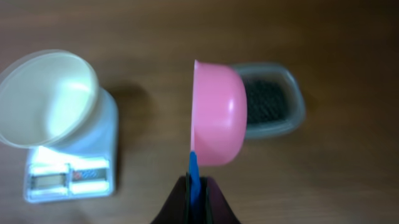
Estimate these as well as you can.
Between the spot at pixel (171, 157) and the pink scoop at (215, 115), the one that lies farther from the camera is the spot at pixel (171, 157).
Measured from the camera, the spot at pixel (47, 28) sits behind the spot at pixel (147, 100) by 8.6 cm.
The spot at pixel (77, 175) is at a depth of 35.0 cm.
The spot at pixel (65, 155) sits 36.0 cm from the camera.
